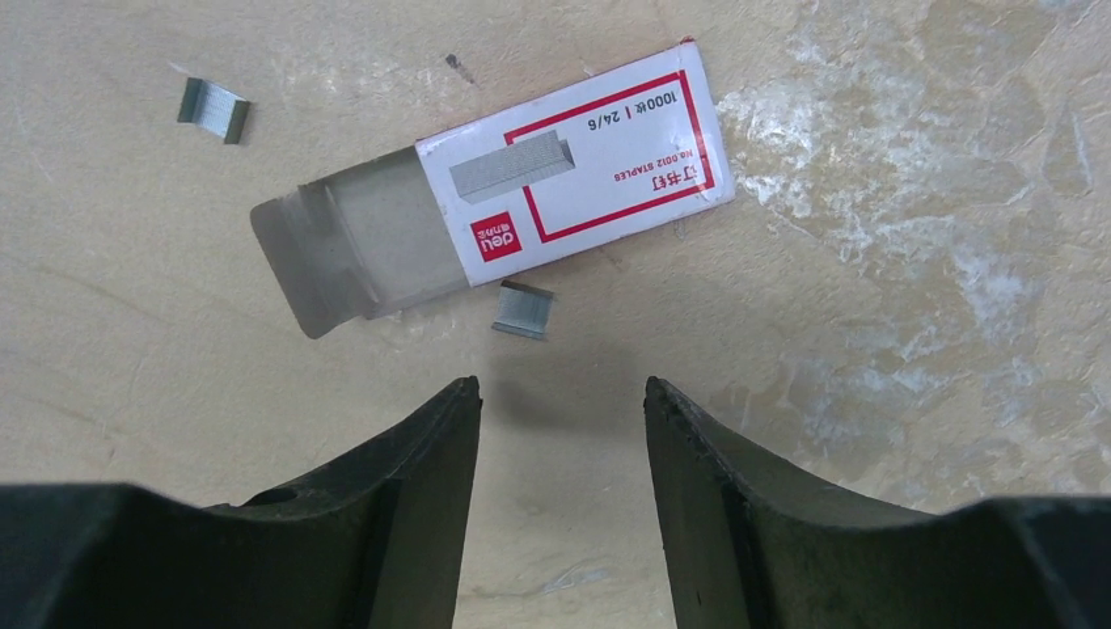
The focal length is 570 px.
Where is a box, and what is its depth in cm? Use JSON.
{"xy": [595, 163], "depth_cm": 13.1}
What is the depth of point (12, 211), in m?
0.155
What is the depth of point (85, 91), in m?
0.144
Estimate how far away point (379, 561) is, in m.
0.071
